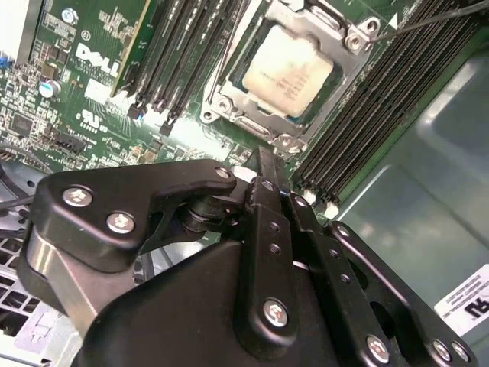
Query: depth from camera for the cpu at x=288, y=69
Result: 17.8 cm.
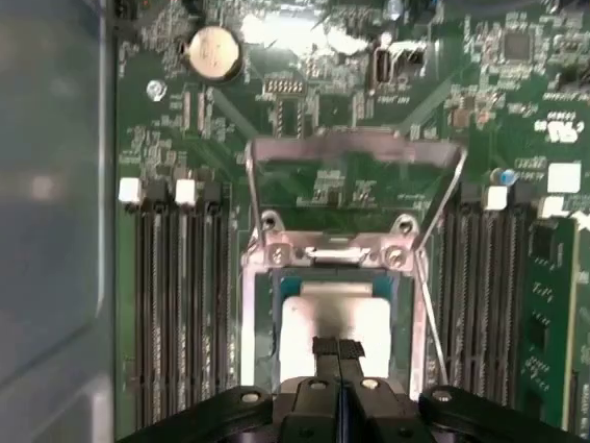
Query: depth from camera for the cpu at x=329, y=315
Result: 16.4 cm.
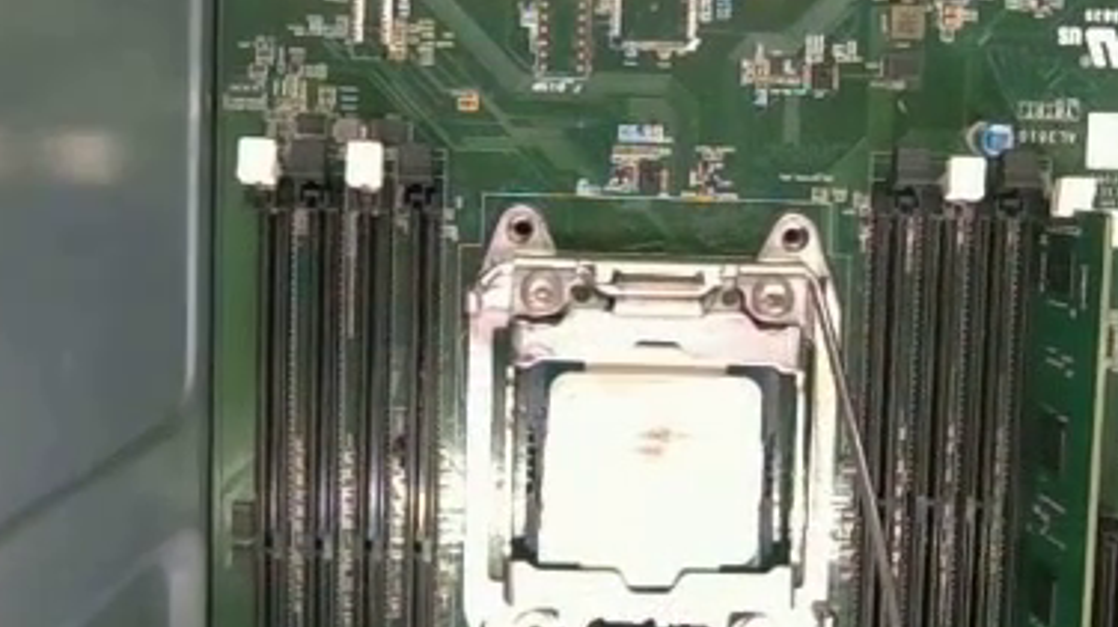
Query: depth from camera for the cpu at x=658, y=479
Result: 23.9 cm.
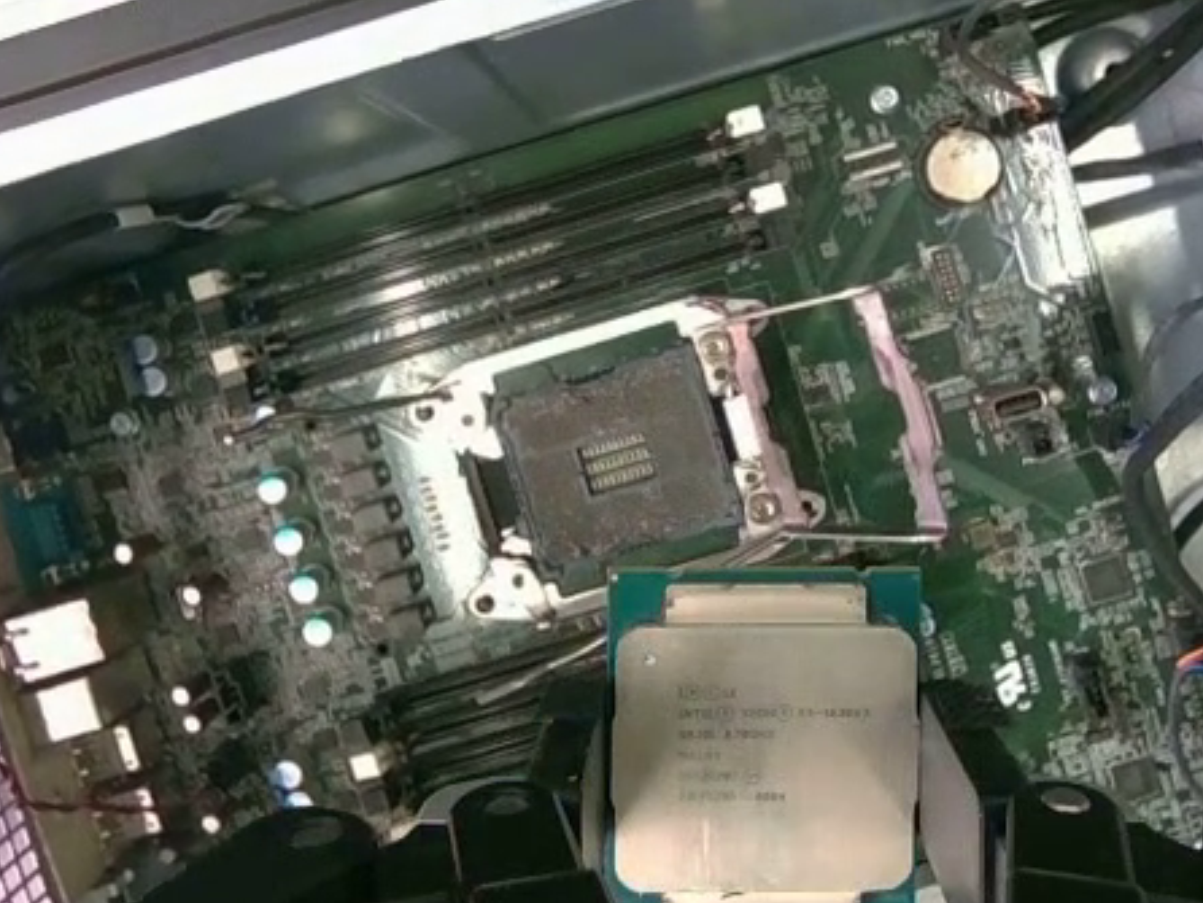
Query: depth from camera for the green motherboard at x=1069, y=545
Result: 30.1 cm.
